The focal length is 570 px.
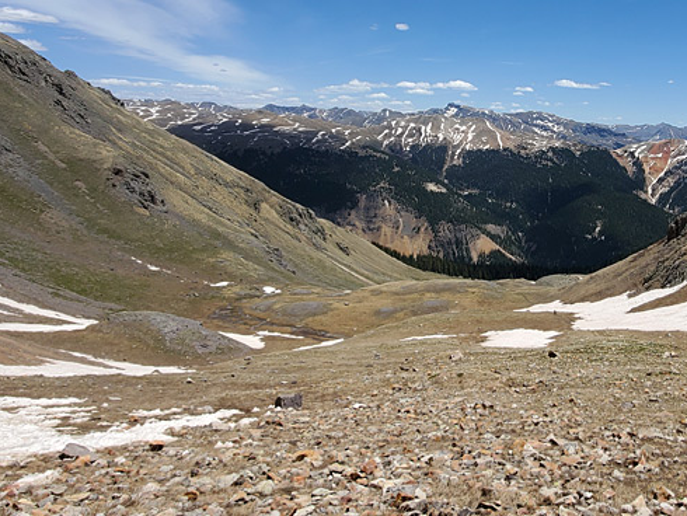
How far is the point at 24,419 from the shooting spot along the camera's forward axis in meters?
19.5

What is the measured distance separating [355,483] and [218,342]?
5756 centimetres

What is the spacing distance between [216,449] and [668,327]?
39.4 m

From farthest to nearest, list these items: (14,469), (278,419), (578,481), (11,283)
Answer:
1. (11,283)
2. (278,419)
3. (14,469)
4. (578,481)

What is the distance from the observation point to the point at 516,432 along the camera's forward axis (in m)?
13.9

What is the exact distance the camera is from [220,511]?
34.9ft

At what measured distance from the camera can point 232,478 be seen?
488 inches

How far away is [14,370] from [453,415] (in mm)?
26307

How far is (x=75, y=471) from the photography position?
45.7 ft

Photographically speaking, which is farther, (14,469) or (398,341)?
(398,341)

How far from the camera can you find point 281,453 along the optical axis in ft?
46.0

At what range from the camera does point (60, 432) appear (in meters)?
17.7

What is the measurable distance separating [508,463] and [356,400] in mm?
10432

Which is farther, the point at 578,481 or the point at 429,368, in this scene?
the point at 429,368

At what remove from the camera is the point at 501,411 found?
658 inches

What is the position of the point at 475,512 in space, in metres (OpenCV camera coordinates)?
(2.29, 4.04, 9.28)

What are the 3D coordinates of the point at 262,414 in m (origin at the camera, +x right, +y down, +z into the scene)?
(-1.96, 4.79, 19.82)

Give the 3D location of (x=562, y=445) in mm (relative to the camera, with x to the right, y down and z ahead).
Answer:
(5055, 4192, 12306)

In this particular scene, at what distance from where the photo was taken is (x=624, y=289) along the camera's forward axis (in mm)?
69350

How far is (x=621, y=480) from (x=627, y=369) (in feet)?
46.1

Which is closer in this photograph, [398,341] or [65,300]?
[398,341]

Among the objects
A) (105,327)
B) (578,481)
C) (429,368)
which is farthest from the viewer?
(105,327)

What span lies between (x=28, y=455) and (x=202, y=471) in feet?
14.8
